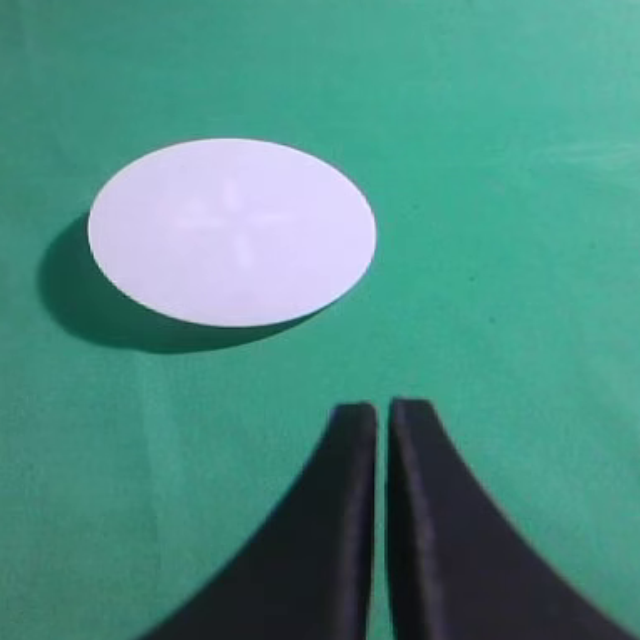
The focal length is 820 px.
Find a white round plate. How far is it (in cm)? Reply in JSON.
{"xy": [221, 233], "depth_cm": 34.4}
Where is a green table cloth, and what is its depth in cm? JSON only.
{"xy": [565, 99], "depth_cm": 43.6}
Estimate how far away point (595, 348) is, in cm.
30.1
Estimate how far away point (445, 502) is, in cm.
8.9
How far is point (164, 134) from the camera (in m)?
0.417
